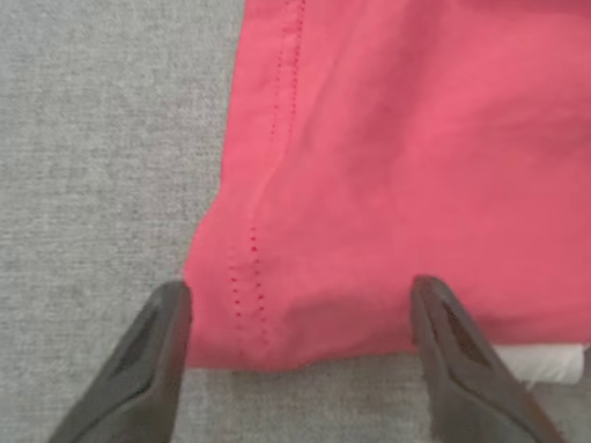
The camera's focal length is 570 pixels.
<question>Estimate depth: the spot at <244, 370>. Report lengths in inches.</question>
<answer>Approx. 4.8 inches.</answer>
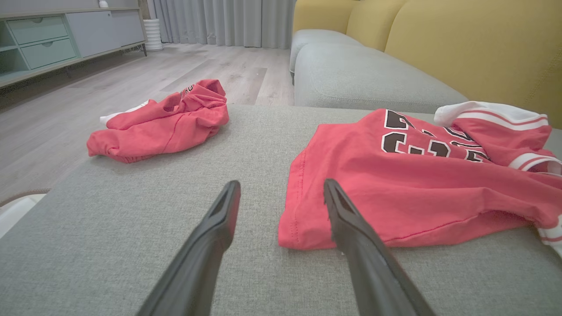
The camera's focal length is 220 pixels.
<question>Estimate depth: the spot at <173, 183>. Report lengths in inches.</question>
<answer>Approx. 9.8 inches.</answer>
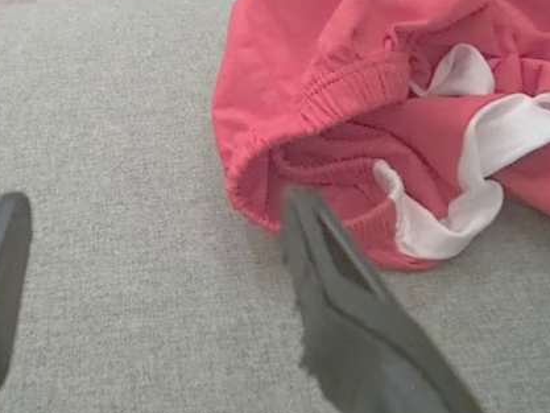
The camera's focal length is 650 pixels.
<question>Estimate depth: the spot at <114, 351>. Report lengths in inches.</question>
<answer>Approx. 8.5 inches.</answer>
